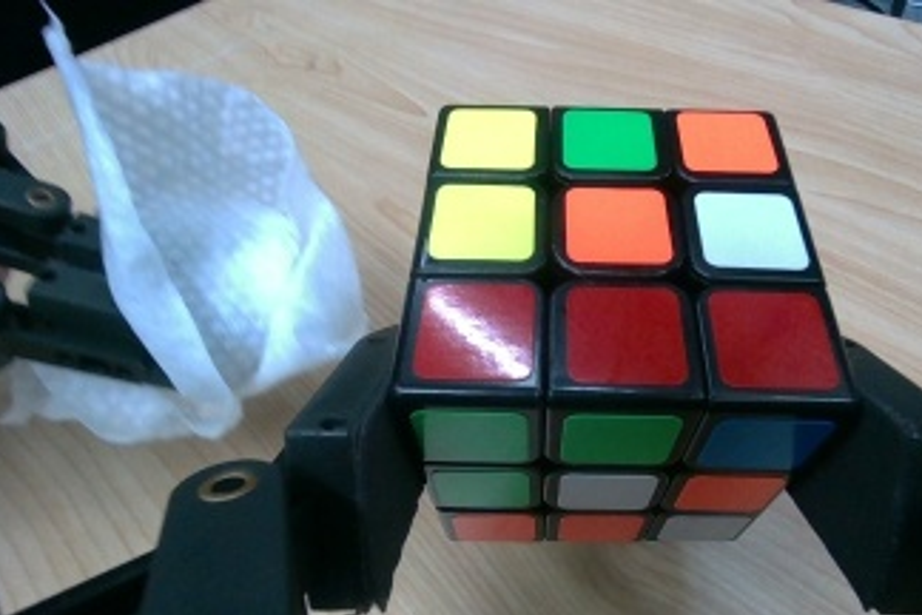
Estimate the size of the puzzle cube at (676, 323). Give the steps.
Real size ≈ 5.0 cm
Opposite edges: (402, 323), (835, 323)
Apparent size = 835 - 402 = 433 px
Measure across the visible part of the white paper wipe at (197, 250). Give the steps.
Real size ≈ 7.6 cm
Opposite edges: (180, 433), (214, 85)
Apparent size = sqrt((214 - 180)^2 + (433 - 85)^2) = 350 px
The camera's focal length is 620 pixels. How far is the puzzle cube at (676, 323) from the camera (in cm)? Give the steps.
Distance = focal length * real size / apparent size = 620 * 5.0 / 433 = 7.2 cm
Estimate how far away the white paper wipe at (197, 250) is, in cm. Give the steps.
Distance = focal length * real size / apparent size = 620 * 7.6 / 350 = 13.5 cm
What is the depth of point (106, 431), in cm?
13.6
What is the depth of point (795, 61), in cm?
28.9
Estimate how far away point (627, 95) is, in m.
0.284
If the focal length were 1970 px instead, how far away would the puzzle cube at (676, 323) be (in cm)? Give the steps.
Distance = focal length * real size / apparent size = 1970 * 5.0 / 433 = 22.7 cm
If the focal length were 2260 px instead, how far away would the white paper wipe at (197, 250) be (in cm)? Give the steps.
Distance = focal length * real size / apparent size = 2260 * 7.6 / 350 = 49.1 cm
